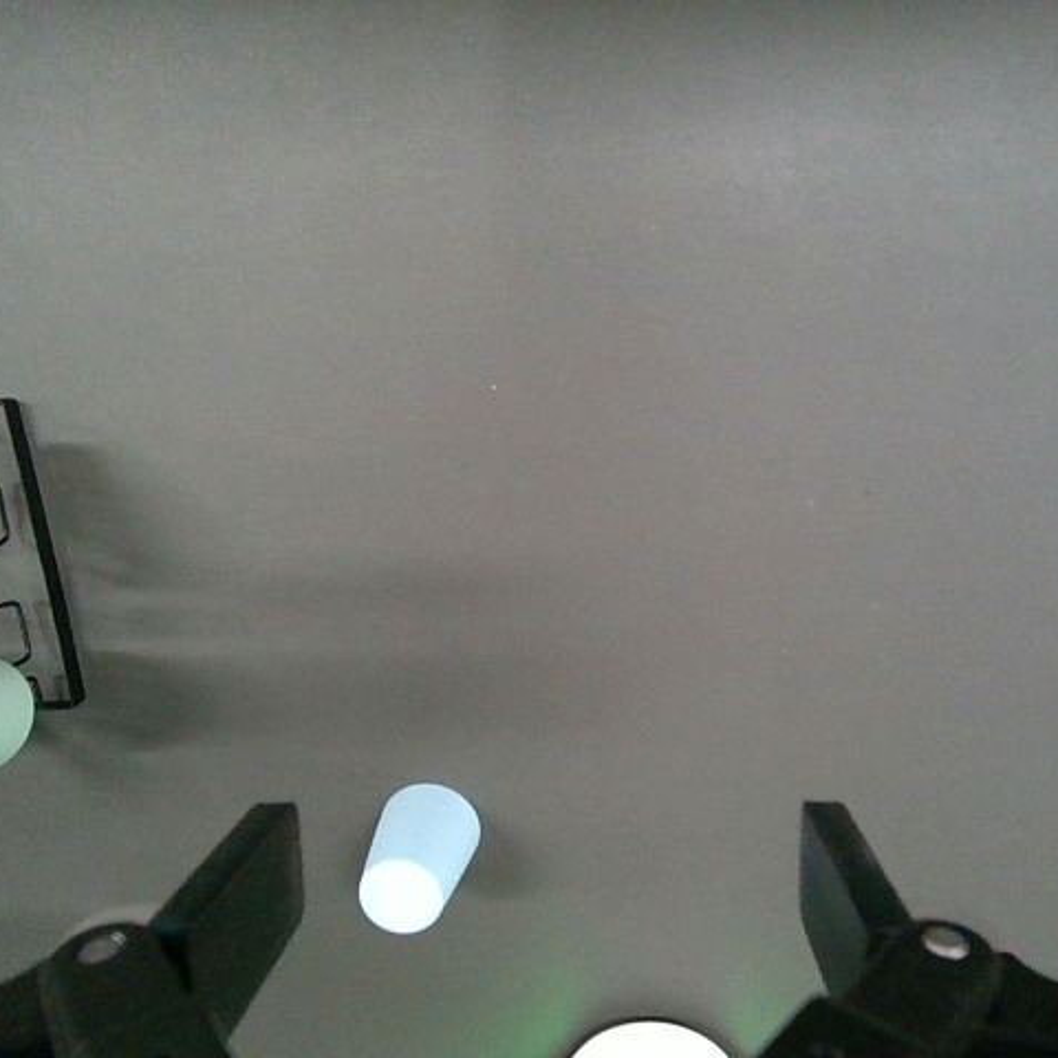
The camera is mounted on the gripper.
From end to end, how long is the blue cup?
103 mm
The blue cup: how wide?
69 mm
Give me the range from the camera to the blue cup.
564 mm
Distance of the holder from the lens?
609 mm
